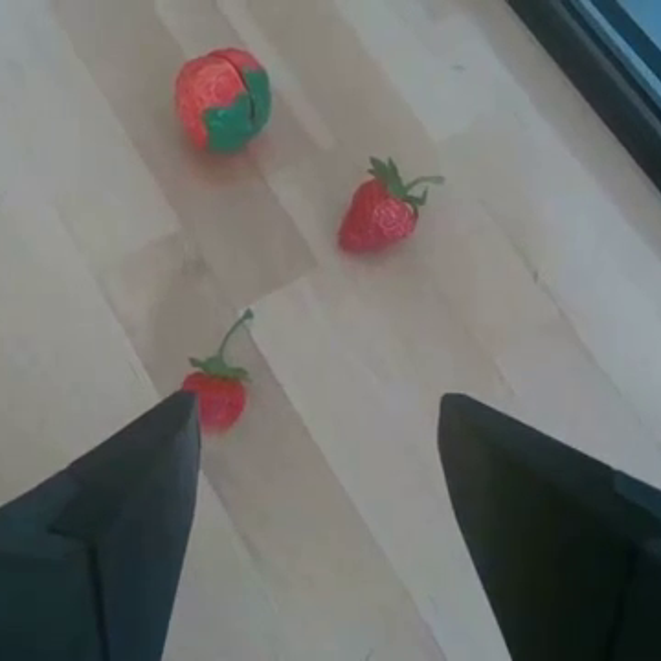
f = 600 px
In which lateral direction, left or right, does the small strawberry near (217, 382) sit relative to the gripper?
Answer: left
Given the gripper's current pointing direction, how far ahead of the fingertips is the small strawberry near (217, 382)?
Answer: 12.8 cm
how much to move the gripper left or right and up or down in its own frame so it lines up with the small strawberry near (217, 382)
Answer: left: 3.3 cm and down: 5.1 cm
